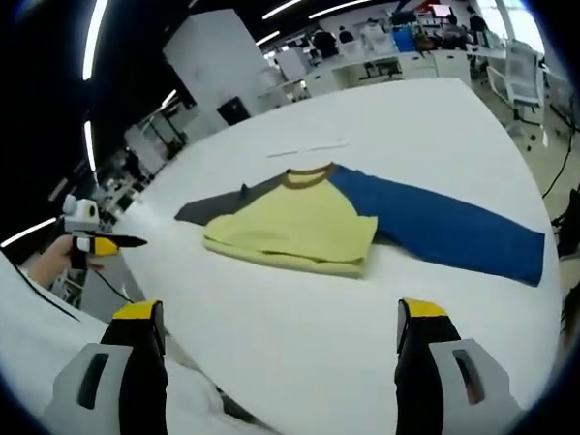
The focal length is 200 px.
Measured from the camera, point (x=264, y=85) is 238 cm away.
Measured from the camera, the closer of point (x=385, y=99) and point (x=166, y=64) is point (x=385, y=99).
The camera sees point (x=387, y=297) at a depth of 21 cm.
Looking through the camera, point (x=160, y=237) is about 63 cm away.
The estimated distance from point (x=228, y=73) to point (x=385, y=99) is 298 cm.
Going straight from point (x=264, y=85) to point (x=166, y=64) covers 219 cm.
